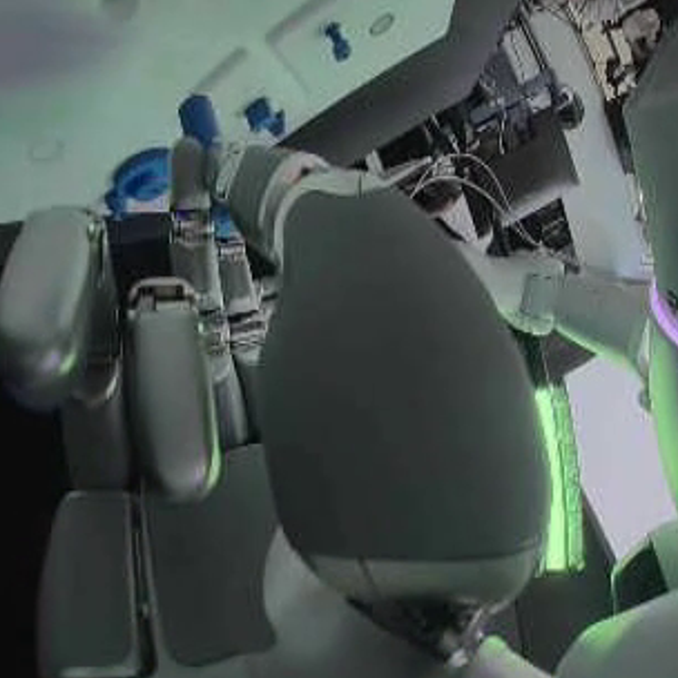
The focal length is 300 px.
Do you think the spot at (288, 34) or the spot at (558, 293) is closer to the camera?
spot at (288, 34)
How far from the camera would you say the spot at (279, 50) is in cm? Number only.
16.2
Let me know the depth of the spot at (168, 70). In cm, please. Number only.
12.5
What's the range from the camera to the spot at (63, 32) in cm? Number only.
6.1
